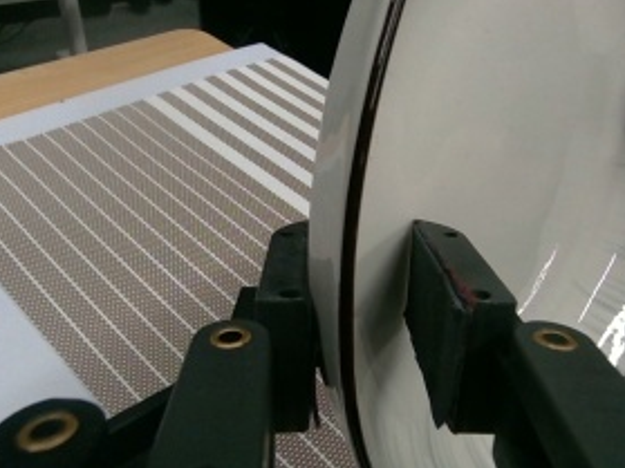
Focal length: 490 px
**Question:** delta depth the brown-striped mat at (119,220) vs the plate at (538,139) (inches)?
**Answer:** 4.8 inches

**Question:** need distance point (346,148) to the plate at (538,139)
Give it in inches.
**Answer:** 4.1 inches

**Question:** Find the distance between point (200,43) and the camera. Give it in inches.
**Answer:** 19.1 inches

